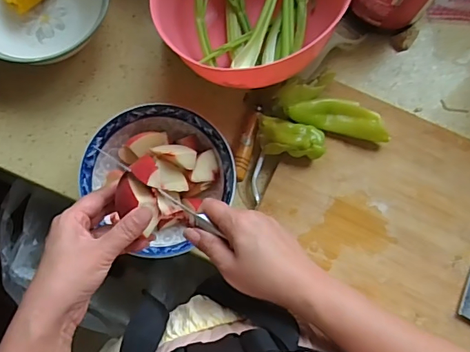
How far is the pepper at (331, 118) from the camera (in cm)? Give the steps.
Edges: (285, 109), (388, 132)
Real span: about 12.5 cm
Span in pixels = sqrt((388 - 285)^2 + (132 - 109)^2) = 106 px
Focal length: about 450 px
Depth = focal length * real span / span in pixels = 450 * 12.5 / 106 = 53.1 cm
